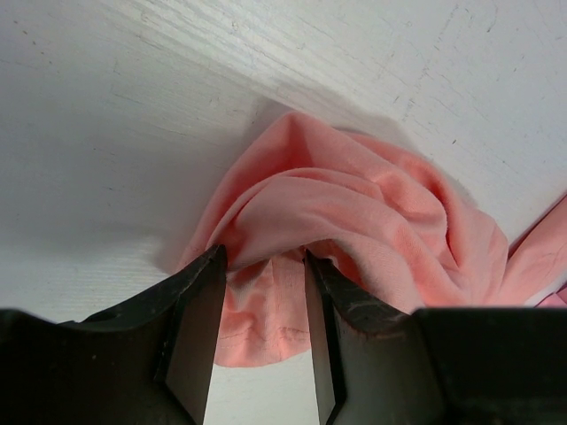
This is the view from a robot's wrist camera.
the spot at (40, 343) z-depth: 0.040 meters
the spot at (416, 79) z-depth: 0.176 meters
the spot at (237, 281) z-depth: 0.147 meters
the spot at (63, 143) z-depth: 0.117 meters
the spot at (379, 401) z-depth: 0.051 meters
